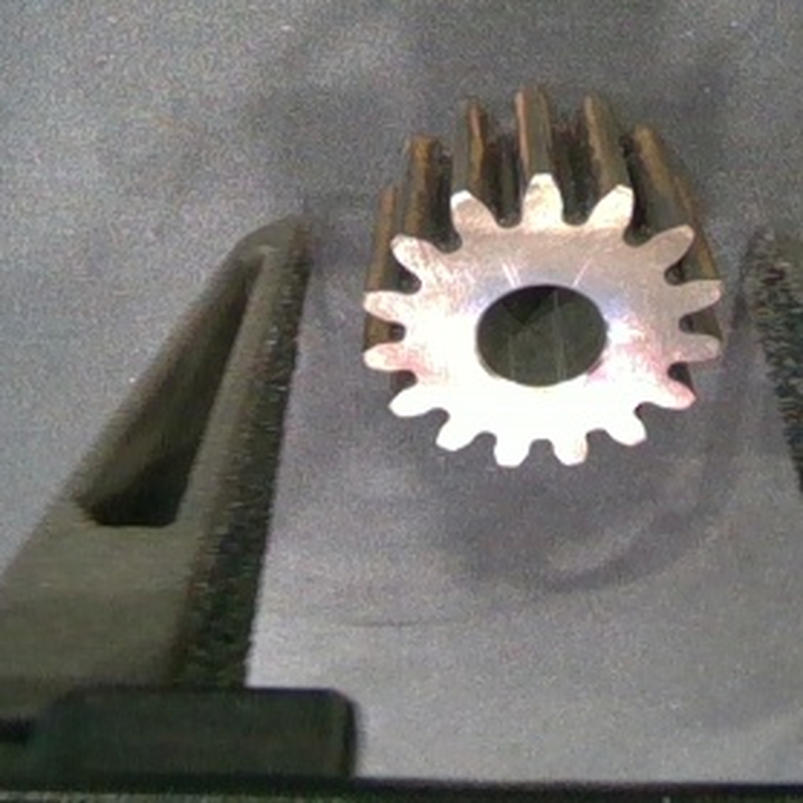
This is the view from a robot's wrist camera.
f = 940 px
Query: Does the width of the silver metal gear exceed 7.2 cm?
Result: No
